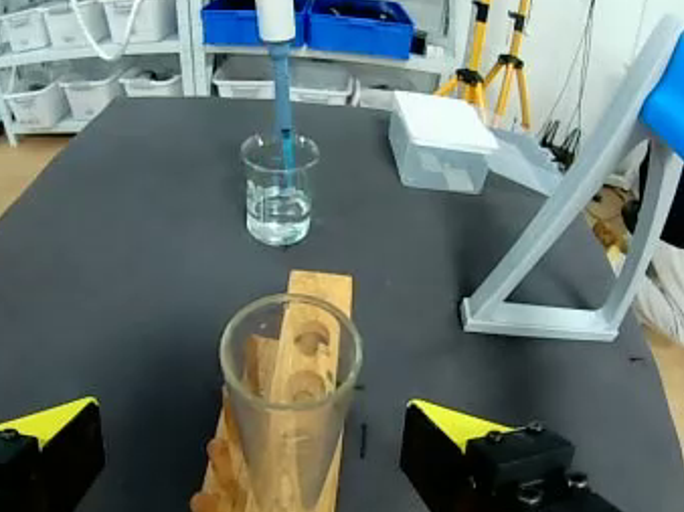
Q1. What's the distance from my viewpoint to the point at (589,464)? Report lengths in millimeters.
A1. 253 mm

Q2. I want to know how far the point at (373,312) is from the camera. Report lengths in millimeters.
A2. 337 mm

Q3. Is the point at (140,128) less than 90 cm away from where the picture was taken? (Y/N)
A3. Y

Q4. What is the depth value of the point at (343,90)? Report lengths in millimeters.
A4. 1894 mm

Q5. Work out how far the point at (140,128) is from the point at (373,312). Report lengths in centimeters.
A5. 41.6 cm

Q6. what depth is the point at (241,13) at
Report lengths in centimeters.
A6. 146.6 cm

